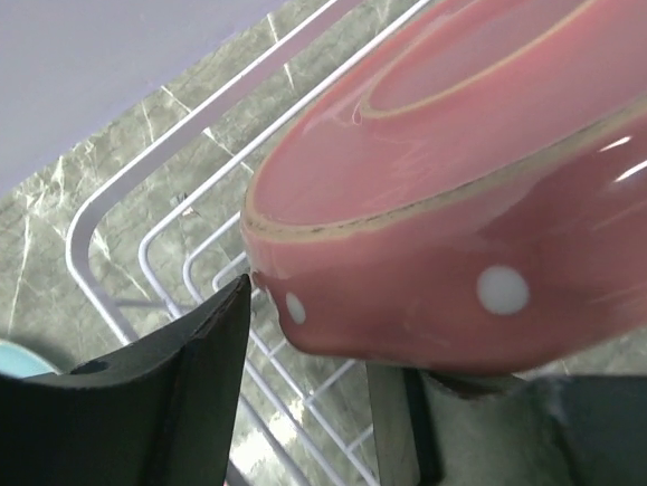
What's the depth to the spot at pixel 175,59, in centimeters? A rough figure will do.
30
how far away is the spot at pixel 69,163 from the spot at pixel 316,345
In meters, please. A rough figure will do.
0.27
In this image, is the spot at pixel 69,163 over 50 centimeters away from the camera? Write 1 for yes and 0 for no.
0
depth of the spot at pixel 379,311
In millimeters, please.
89
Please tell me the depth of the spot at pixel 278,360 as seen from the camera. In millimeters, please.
245
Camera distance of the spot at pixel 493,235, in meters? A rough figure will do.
0.08
